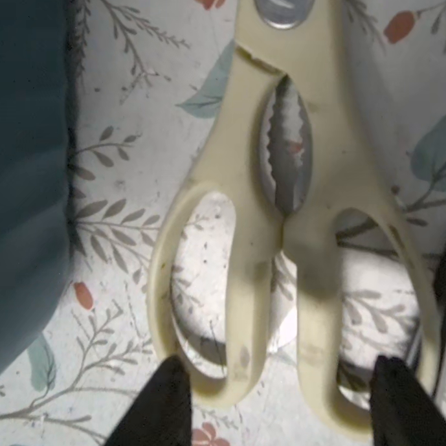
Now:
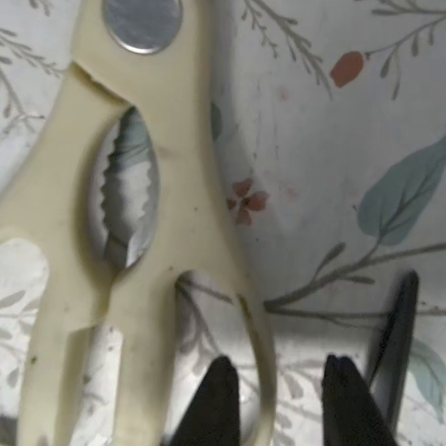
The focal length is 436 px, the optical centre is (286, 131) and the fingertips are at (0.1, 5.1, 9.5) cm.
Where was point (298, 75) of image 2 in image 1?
[355, 35]
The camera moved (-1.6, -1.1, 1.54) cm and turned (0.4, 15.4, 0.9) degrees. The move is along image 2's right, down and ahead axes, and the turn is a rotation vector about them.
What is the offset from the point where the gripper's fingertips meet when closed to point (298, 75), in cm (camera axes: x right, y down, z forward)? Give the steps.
Same point in image 1: (355, 35)
Lens distortion: small
With the camera's turn undone = (355, 35) rotated by (-0.4, -15.4, -0.9) degrees = (236, 39)
Disparity in x = 236 − 298 = -62 px
Pixels from centre = 236 − 286 = -50 px
Depth = (focal length × move right − pixels from centre × move ahead) / disparity = (436 × (-1.6) − (-50) × 1.54) / (-62) = (-697.6 − (-77)) / (-62) = -620.6 / (-62) = 10.0 cm
Right of the camera = (x − centre x) × depth / focal length = (298 − 286) × 10.0 / 436 = 0.3 cm
Down from the camera = (y − centre y) × depth / focal length = (75 − 131) × 10.0 / 436 = -1.3 cm
Offset = (right, down, depth) − fingertips = (0.3, -1.3, 10.0) − (0.1, 5.1, 9.5) = (0.2, -6.4, 0.5) cm
Between the fingers? no
